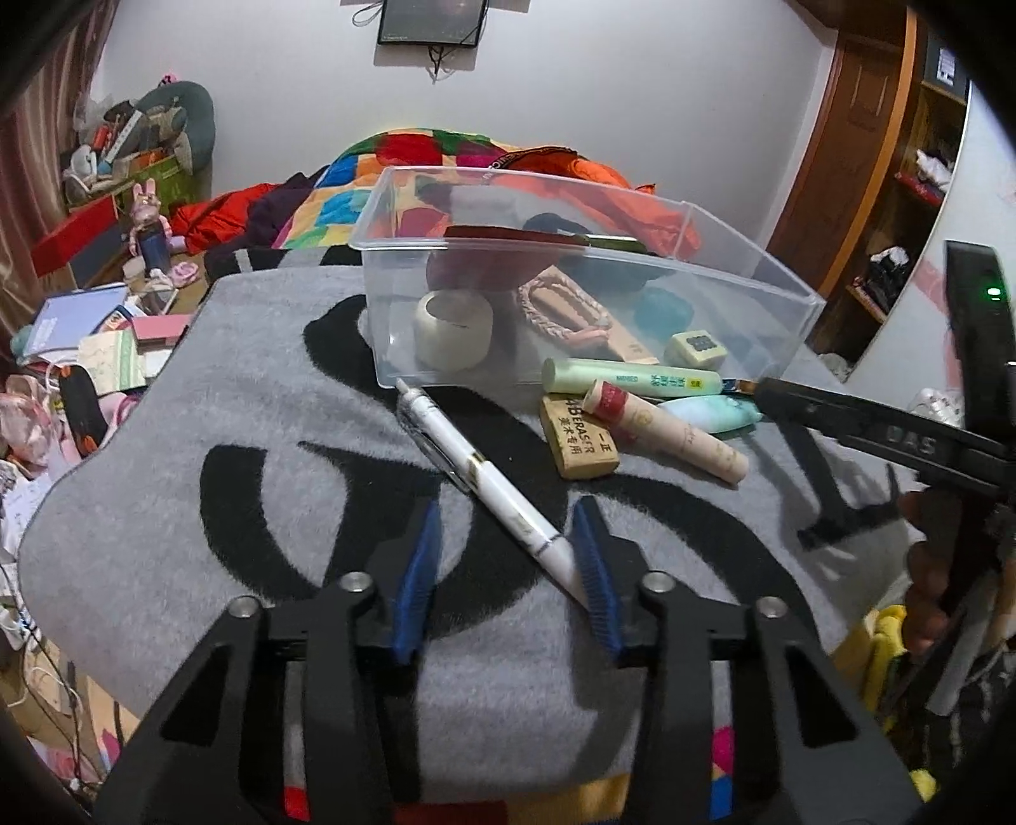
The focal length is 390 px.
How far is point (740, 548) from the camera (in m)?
0.133
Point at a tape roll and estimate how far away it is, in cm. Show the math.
Location: (453, 322)
Edges: (414, 330), (491, 330)
Span in the image = 491 − 414 = 77 px
True span ≈ 3.2 cm
Distance from the camera = focal length × true span ÷ span in the image = 390 × 3.2 ÷ 77 = 16.2 cm
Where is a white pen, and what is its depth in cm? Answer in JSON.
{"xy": [453, 454], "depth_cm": 14.0}
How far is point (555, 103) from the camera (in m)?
1.326
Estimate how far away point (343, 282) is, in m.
0.234
